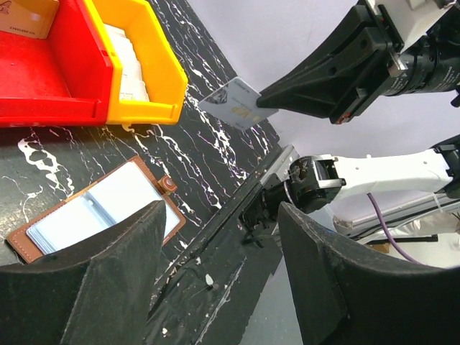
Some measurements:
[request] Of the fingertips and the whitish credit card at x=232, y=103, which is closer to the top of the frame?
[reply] the whitish credit card at x=232, y=103
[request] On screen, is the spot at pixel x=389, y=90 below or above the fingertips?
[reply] above
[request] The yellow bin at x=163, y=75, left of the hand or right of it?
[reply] left
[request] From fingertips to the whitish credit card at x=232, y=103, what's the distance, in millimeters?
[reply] 167
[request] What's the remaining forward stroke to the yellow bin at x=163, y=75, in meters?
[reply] 0.292
